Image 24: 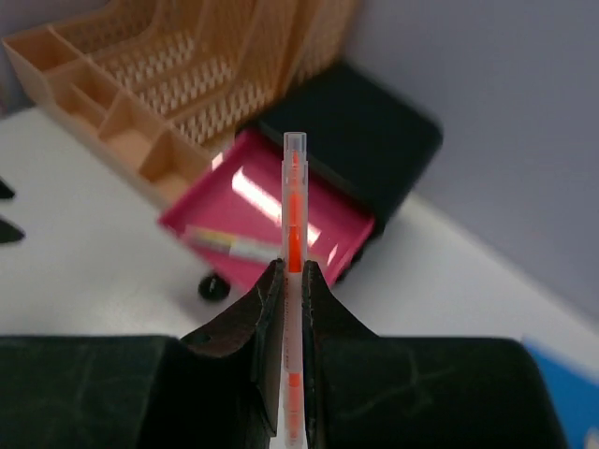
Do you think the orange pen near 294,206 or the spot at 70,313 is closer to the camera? The orange pen near 294,206
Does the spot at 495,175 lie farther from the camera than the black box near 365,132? Yes
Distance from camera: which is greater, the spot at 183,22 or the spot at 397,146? The spot at 183,22
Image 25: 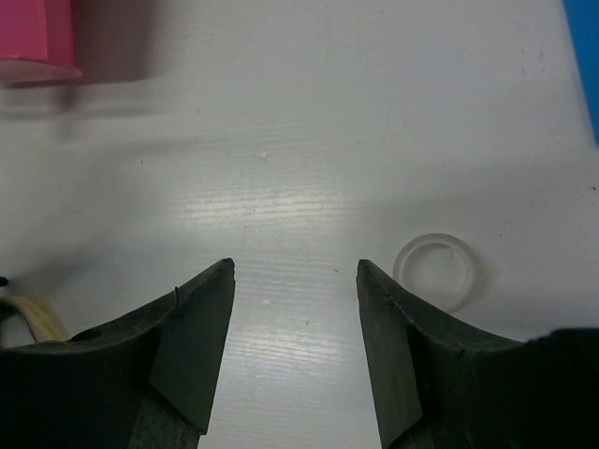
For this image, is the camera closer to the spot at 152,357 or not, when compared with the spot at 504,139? Yes
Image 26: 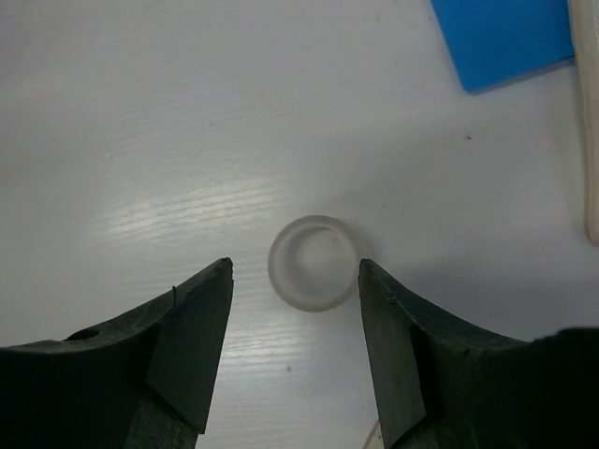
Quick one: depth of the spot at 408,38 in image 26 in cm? 20.3 centimetres
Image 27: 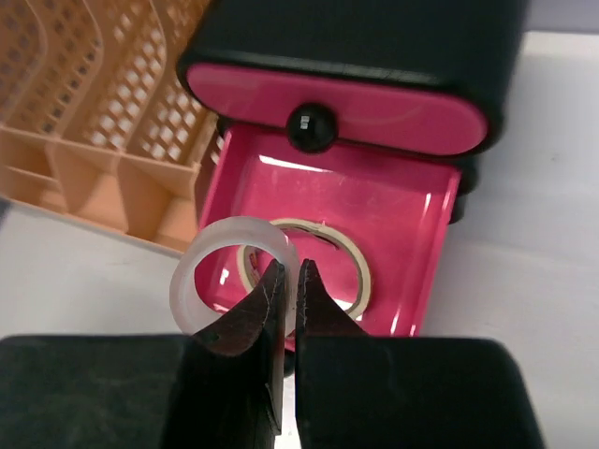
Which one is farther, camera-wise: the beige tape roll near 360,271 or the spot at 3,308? The spot at 3,308
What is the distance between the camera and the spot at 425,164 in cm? 24.5 centimetres
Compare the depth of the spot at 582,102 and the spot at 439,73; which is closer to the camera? The spot at 439,73
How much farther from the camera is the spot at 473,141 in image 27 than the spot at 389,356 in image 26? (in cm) 10.1 centimetres
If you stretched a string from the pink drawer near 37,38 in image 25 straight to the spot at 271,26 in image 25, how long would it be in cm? 16.1 centimetres
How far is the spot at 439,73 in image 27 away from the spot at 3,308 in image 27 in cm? 48.4 centimetres
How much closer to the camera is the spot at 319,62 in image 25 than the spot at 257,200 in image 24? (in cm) 13.4 centimetres
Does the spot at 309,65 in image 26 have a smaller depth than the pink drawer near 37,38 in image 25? Yes
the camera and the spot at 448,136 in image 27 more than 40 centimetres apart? No
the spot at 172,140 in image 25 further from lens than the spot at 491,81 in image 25 Yes
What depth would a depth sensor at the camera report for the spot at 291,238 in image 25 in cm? 26.3 centimetres
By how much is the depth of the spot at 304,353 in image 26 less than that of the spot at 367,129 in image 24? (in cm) 22.2 centimetres
